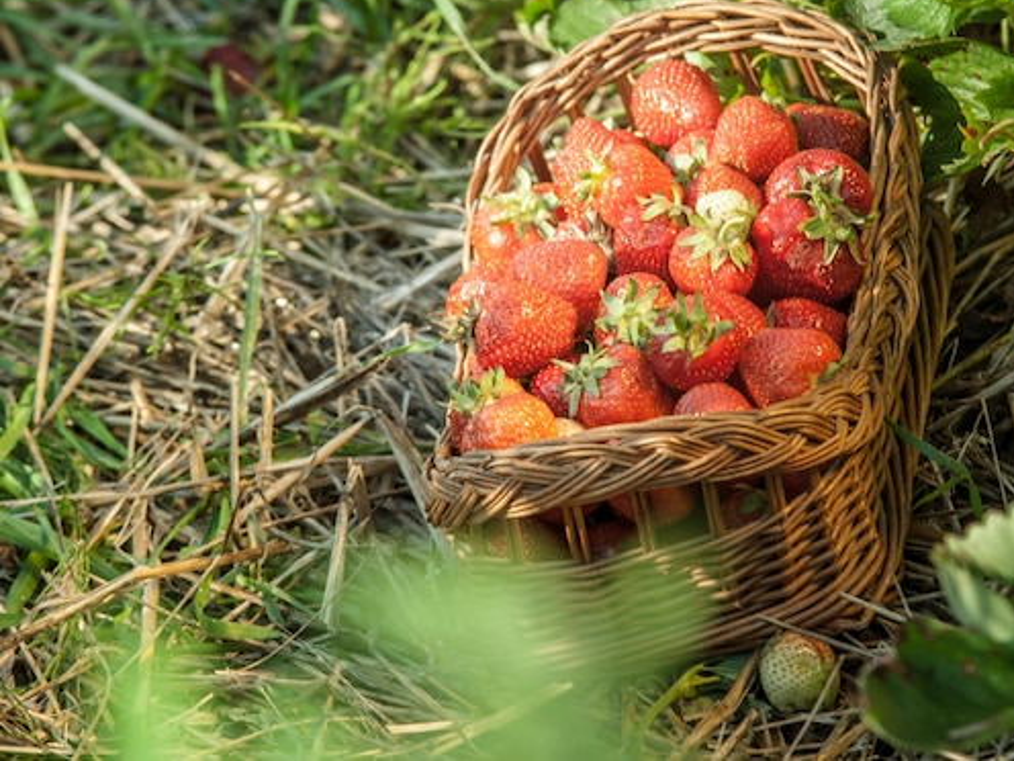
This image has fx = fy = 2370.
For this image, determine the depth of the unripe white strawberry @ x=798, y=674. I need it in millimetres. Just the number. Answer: 796
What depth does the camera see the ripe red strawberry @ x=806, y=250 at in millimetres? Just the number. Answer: 835
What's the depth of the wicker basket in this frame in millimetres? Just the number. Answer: 765
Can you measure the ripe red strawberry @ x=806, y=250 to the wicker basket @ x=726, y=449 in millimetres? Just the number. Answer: 101
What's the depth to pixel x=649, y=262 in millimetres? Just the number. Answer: 855
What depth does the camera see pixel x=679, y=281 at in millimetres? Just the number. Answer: 841
